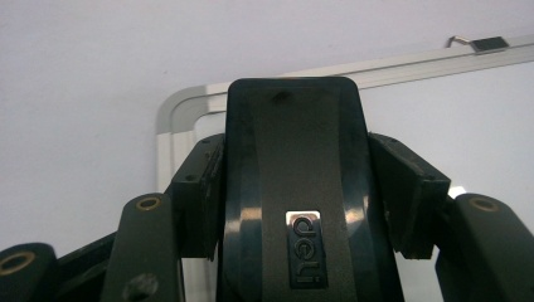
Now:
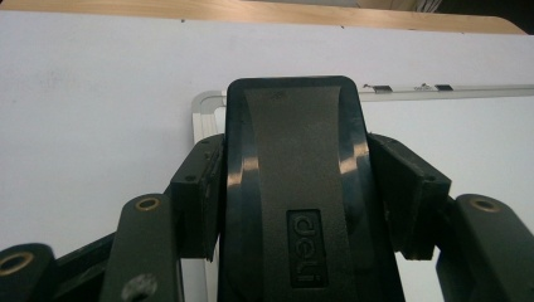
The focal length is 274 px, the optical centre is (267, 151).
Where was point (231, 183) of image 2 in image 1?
moved
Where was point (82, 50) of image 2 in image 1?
[17, 41]
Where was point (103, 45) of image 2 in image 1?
[47, 29]
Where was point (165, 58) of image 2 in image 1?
[132, 37]
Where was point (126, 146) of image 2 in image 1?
[64, 199]
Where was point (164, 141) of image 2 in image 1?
[121, 183]
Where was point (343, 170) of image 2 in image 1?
moved
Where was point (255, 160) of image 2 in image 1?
moved
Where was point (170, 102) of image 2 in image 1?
[134, 111]
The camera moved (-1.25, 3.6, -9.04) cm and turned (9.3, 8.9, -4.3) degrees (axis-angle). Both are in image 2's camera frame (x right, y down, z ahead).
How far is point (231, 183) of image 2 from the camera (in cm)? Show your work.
Same point in image 1: it moved, so can't triangulate
Estimated depth: about 8.5 cm
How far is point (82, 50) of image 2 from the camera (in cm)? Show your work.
Same point in image 1: (17, 41)
Lens distortion: small
Corrected for the turn = (17, 41) rotated by (-9.3, -8.9, 4.3) degrees = (-45, 55)
Parallax in x = -45 - 82 = -127 px
Pixels from centre = -45 - 267 = -312 px
Depth = (focal length * move right - pixels from centre * move ahead) / parallax = (274 * (-1.25) - (-312) * (-9.04)) / (-127) = (-342.5 - 2820.48) / (-127) = -3162.98 / (-127) = 24.9 cm
